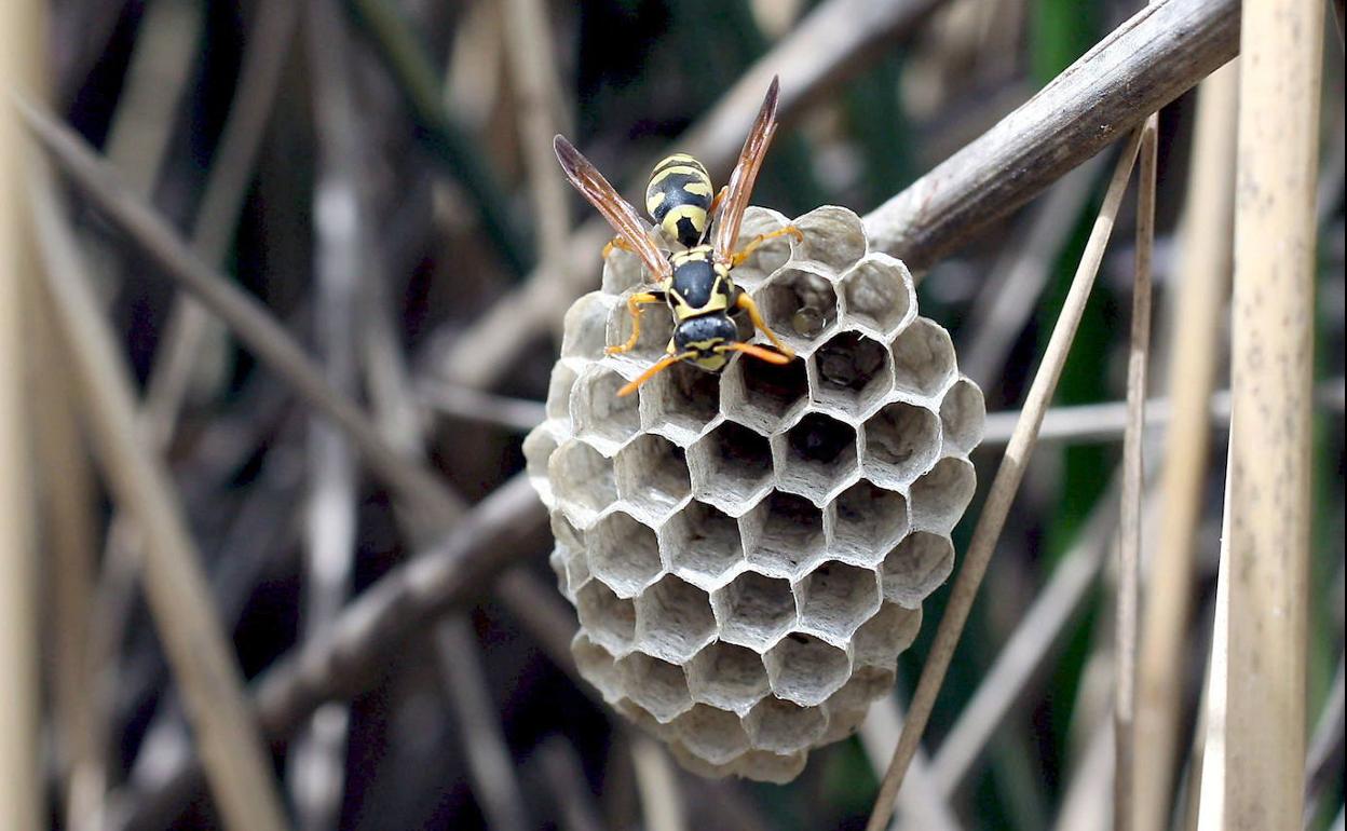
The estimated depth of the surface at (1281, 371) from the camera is 3.8 inches.
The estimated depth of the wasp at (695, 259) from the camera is 4.6 inches.
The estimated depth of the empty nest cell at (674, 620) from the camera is 4.6 inches.
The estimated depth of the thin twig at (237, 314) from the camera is 6.0 inches.
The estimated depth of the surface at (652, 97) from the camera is 8.5 inches.
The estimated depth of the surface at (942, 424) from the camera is 4.3 inches.
